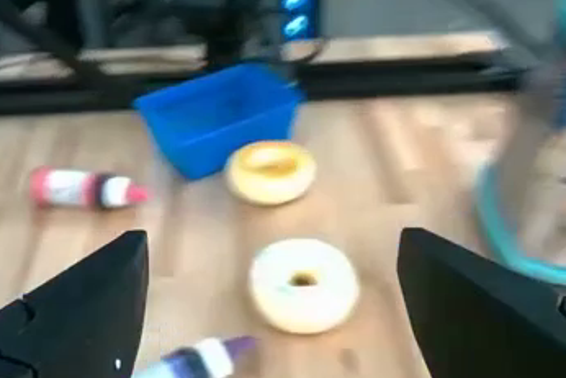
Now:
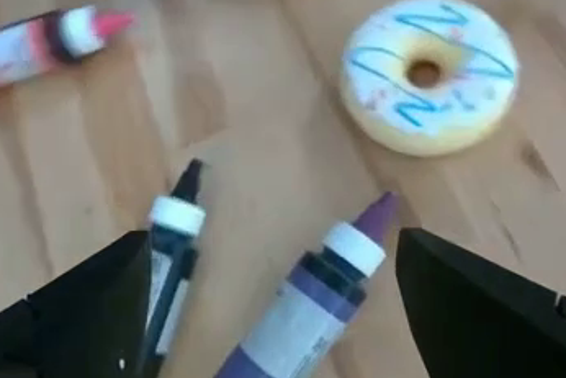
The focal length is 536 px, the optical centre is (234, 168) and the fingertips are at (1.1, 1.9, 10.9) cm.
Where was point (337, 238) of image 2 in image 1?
[206, 347]
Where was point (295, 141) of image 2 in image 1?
[211, 298]
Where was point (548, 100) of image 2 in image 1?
[371, 331]
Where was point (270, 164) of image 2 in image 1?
[190, 305]
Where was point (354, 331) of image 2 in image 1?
out of view
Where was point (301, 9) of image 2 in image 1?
[249, 233]
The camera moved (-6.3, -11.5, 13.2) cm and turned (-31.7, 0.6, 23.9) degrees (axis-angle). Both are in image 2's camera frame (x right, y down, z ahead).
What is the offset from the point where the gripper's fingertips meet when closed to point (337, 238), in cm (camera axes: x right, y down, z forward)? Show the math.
Same point in image 1: (206, 347)
Lens distortion: small
With the camera's turn undone = (206, 347) rotated by (31.7, -0.6, -23.9) degrees = (213, 48)
Disparity in y = 48 - 238 = -190 px
Pixels from centre = 48 - 168 = -120 px
Depth = (focal length * move down - pixels from centre * move ahead) / disparity = (536 * (-11.5) - (-120) * 13.2) / (-190) = (-6164 - (-1584)) / (-190) = -4580 / (-190) = 24.1 cm
Right of the camera = (x - centre x) * depth / focal length = (337 - 234) * 24.1 / 536 = 4.6 cm
Down from the camera = (y - centre y) * depth / focal length = (238 - 168) * 24.1 / 536 = 3.1 cm
From the fingertips = (right, down, depth) - fingertips = (4.6, 3.1, 24.1) - (1.1, 1.9, 10.9) = (3.5, 1.2, 13.2) cm
If I closed now, would that point be between the fingertips? no
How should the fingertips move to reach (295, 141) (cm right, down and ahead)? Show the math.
Same point in image 1: (211, 298)
Lens distortion: small
With the camera's turn undone = (211, 298) rotated by (31.7, -0.6, -23.9) degrees = (197, 2)
Disparity in y = 2 - 141 = -139 px
Pixels from centre = 2 - 168 = -166 px
Depth = (focal length * move down - pixels from centre * move ahead) / disparity = (536 * (-11.5) - (-166) * 13.2) / (-139) = (-6164 - (-2191.2)) / (-139) = -3972.8 / (-139) = 28.6 cm
Right of the camera = (x - centre x) * depth / focal length = (295 - 234) * 28.6 / 536 = 3.3 cm
Down from the camera = (y - centre y) * depth / focal length = (141 - 168) * 28.6 / 536 = -1.4 cm
From the fingertips = (right, down, depth) - fingertips = (3.3, -1.4, 28.6) - (1.1, 1.9, 10.9) = (2.2, -3.3, 17.7) cm
If I closed now, would that point be between the fingertips? no
